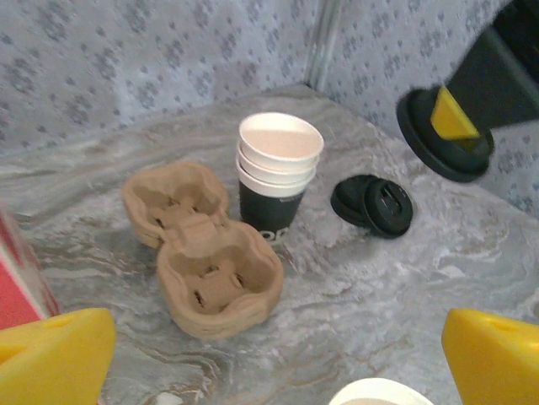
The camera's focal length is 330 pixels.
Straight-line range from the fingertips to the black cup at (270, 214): 10.9 in.
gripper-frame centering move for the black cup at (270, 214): Left 0.3 in, down 3.9 in.
